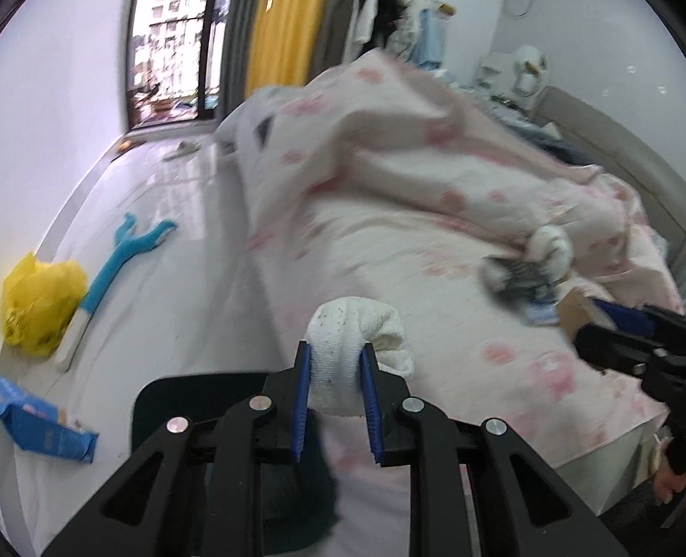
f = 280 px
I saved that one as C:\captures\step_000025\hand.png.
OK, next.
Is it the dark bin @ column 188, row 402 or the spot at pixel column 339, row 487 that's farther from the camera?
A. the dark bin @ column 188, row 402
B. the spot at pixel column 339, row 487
A

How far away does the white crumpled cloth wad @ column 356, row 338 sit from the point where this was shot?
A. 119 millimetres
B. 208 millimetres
A

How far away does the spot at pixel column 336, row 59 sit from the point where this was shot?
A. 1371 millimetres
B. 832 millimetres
A

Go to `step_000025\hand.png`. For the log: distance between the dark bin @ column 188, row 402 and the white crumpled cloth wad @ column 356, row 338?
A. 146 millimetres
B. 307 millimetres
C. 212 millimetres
B

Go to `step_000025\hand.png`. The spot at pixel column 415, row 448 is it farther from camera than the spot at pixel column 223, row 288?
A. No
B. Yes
A

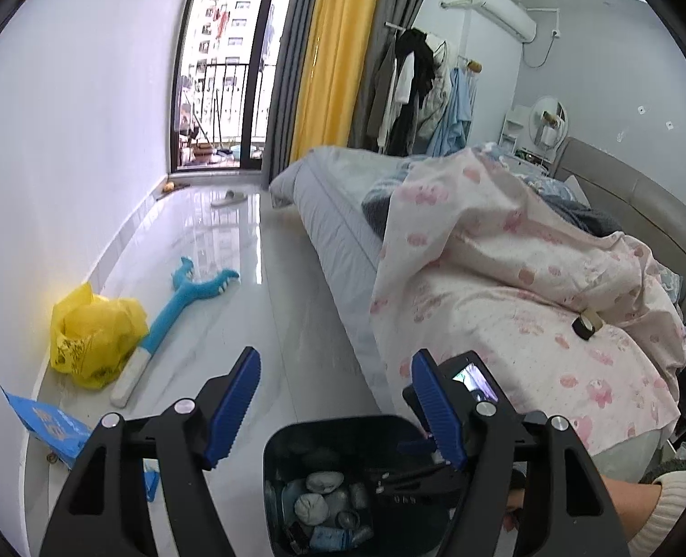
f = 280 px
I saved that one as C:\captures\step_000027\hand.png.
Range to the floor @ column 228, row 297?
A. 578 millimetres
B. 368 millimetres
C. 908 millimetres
C

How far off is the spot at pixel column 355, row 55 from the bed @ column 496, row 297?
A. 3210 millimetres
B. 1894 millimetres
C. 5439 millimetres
B

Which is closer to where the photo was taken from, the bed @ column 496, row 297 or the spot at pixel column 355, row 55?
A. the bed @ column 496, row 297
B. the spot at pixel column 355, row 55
A

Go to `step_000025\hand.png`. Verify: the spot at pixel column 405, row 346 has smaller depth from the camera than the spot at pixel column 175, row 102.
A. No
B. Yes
B

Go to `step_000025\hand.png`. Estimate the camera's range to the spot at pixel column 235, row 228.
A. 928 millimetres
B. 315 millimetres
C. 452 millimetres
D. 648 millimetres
A

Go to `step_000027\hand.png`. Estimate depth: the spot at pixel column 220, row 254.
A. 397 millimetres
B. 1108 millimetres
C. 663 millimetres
B

